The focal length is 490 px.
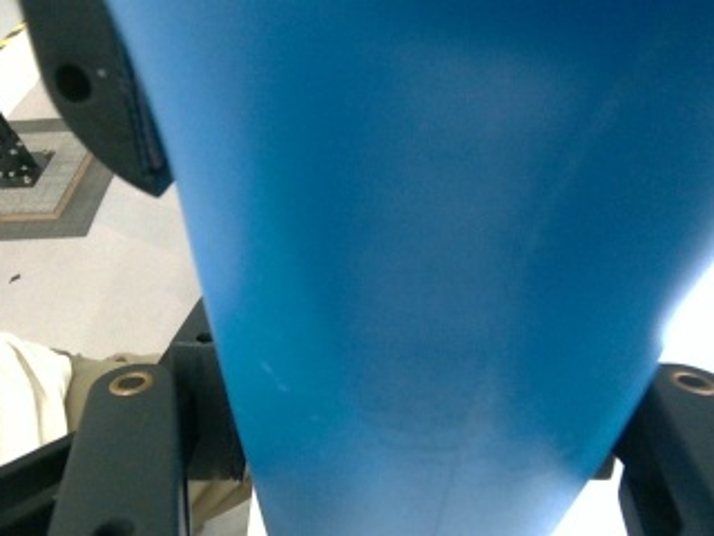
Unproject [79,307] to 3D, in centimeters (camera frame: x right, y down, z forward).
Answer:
(-70.1, 9.8, 118.4)

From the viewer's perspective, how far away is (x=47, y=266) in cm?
127.6

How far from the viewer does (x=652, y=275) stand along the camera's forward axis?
47 mm

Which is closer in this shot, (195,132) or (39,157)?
(195,132)

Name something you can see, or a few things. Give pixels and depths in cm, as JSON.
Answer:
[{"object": "blue wall", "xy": [445, 257], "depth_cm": 4.4}]

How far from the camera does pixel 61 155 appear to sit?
159.8cm

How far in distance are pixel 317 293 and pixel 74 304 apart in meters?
1.347

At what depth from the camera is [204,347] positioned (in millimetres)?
82

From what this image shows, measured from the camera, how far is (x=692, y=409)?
69mm

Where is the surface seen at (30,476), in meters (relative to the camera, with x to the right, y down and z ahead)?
(-0.046, 0.029, 0.065)

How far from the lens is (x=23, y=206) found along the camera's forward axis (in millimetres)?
1422

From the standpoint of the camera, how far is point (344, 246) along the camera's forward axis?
4.4cm

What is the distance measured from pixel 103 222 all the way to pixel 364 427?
1524 mm

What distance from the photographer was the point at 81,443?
0.060 m

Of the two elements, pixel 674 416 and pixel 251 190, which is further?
pixel 674 416

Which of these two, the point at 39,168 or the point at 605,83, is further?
the point at 39,168

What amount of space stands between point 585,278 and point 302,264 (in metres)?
0.027

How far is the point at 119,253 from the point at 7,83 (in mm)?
1269
